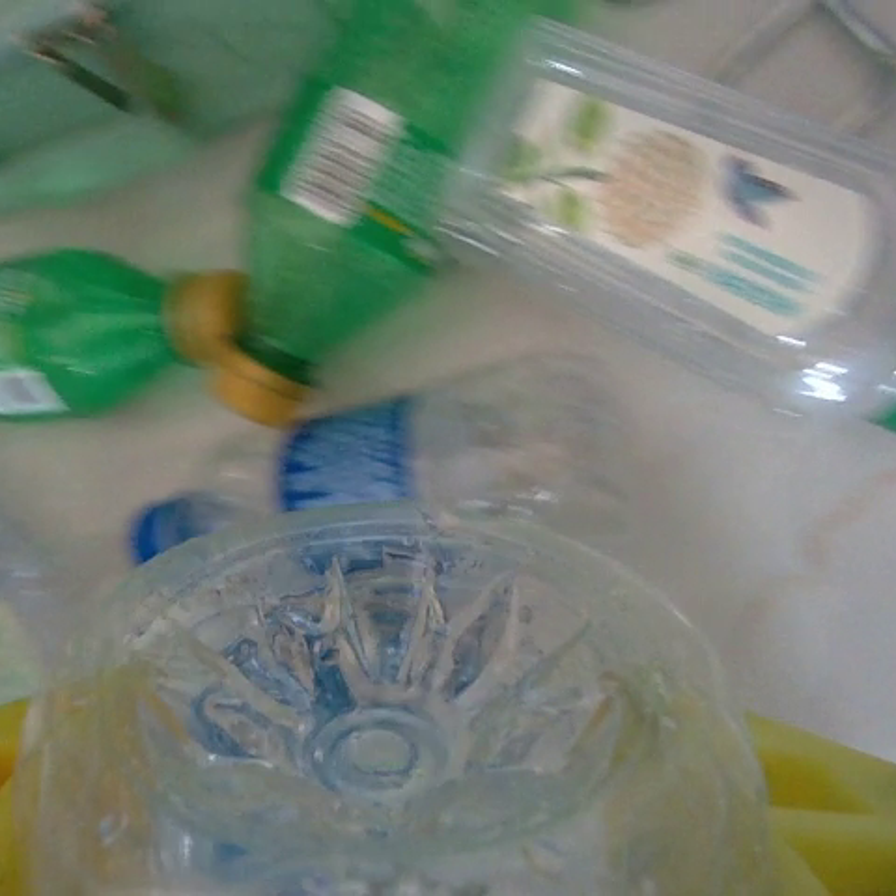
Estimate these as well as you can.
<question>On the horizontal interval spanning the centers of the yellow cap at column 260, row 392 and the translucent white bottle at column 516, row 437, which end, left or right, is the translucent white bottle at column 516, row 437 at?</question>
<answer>right</answer>
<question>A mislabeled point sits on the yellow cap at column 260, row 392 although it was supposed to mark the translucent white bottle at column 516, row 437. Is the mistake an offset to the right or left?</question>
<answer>left</answer>
